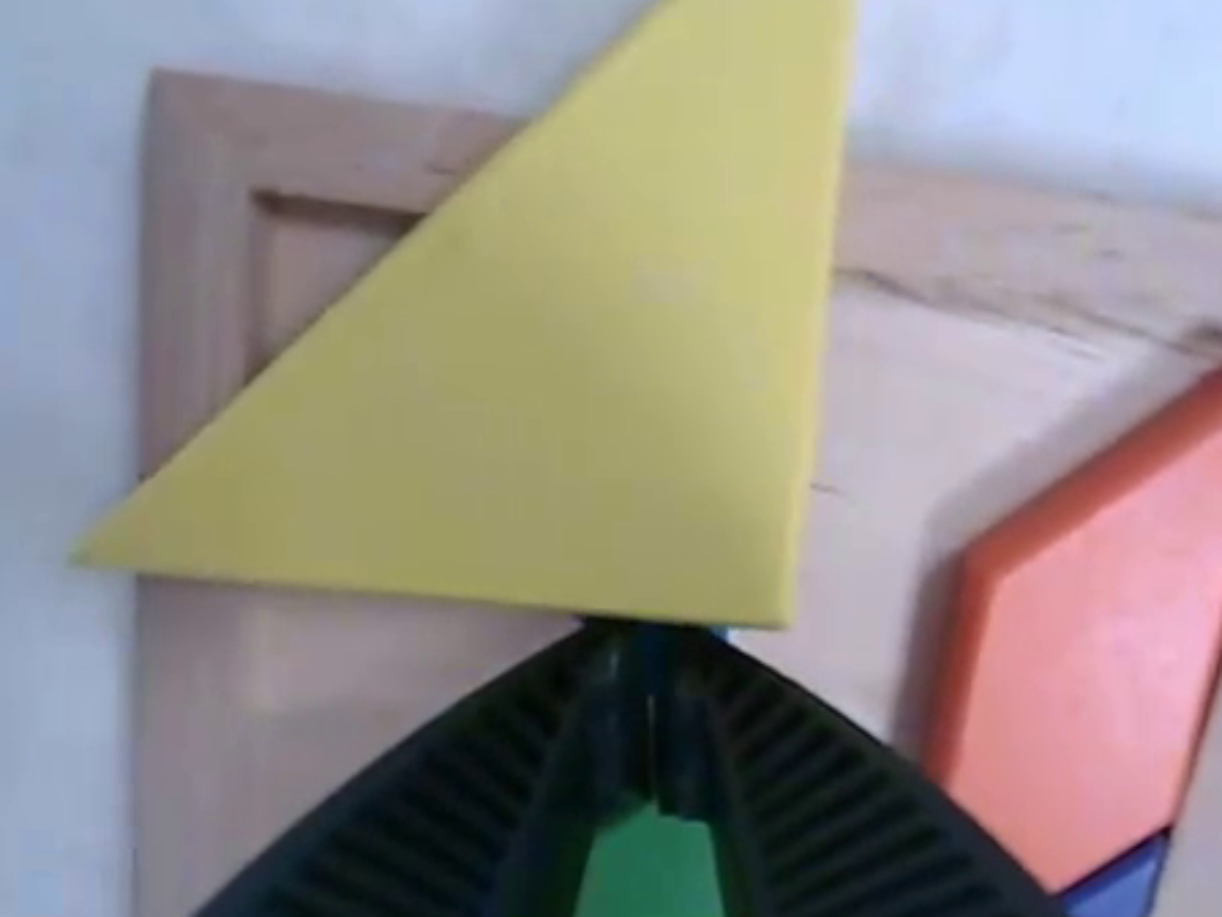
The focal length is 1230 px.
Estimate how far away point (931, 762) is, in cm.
13.1
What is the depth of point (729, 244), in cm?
11.0
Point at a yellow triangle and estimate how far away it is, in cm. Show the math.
Pixel: (555, 408)
Edges: (463, 185), (796, 542)
Span in the image = √((796 - 463)² + (542 - 185)²) = 488 px
Physical span ≈ 4.4 cm
Distance = focal length · physical span / span in the image = 1230 · 4.4 / 488 = 11.1 cm
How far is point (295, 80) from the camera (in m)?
0.12
